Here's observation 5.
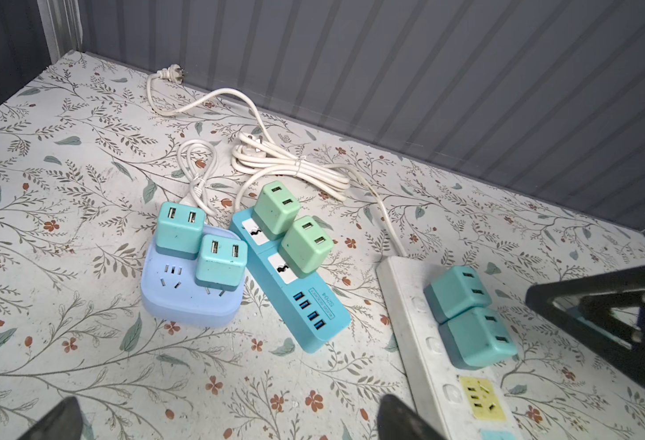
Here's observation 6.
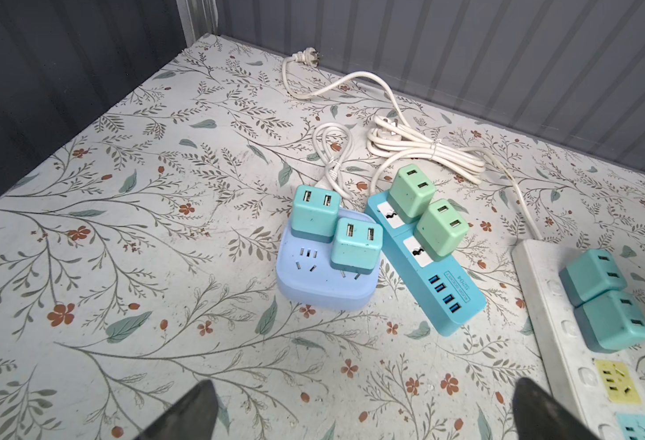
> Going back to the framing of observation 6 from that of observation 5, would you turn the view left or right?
left
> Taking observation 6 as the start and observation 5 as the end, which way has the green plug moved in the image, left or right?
left
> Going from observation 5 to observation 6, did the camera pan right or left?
left
